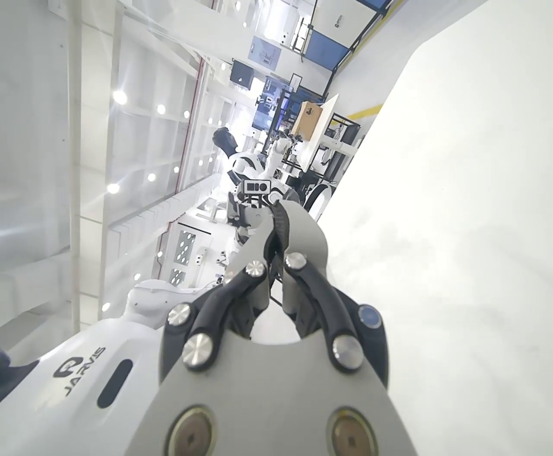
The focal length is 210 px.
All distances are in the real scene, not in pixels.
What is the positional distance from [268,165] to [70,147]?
2887 mm

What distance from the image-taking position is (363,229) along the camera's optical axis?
45.1 centimetres

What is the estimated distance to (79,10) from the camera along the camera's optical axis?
6.963 feet

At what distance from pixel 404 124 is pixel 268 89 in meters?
4.871

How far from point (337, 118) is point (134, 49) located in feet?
11.046

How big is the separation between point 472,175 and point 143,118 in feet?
15.735

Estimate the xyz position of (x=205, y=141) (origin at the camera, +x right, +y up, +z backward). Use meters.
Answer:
(-2.098, 2.178, -5.551)

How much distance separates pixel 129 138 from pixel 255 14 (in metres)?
3.760

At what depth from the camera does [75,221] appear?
2.957 meters

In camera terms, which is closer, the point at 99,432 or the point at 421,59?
the point at 99,432

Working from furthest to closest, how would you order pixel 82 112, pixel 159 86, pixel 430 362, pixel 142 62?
pixel 159 86 → pixel 142 62 → pixel 82 112 → pixel 430 362

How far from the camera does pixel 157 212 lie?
15.203ft

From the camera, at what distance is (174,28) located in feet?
10.538

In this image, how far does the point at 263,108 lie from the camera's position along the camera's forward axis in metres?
4.571

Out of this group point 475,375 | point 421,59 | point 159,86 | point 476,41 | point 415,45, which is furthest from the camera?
point 159,86

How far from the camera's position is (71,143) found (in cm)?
250.4

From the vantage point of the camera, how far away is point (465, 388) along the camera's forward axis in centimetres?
18.9

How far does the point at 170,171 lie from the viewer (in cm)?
507.6

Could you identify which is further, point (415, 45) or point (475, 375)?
point (415, 45)

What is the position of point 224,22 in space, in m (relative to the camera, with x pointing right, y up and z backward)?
(-0.962, 3.381, -3.338)

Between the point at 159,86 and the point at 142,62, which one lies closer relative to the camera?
the point at 142,62

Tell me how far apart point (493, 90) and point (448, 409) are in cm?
39.6

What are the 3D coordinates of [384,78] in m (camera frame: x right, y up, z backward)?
(1.086, 1.451, -2.029)
